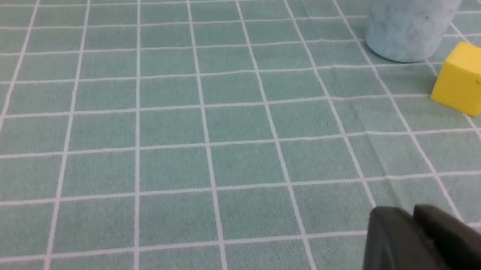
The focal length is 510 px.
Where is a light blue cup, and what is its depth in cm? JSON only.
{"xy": [414, 5], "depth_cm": 38.4}
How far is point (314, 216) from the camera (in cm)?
30.3
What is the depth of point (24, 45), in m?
0.433
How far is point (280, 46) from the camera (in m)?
0.442
